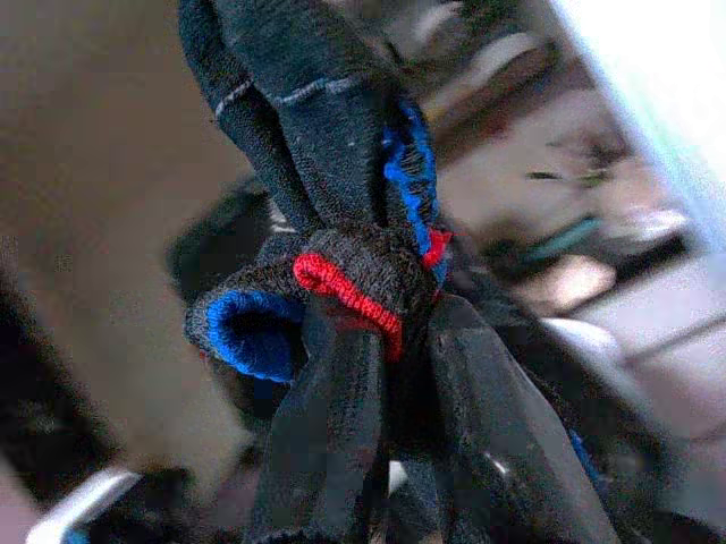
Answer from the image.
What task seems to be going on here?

A gripper seems to be picking up or moving dark socks.

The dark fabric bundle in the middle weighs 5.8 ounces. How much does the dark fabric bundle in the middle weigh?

5.8 ounces

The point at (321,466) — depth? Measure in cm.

6 centimeters

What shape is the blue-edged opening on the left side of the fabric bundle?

A rounded loop

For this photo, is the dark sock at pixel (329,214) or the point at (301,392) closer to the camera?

the point at (301,392)

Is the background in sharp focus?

No, it's blurry

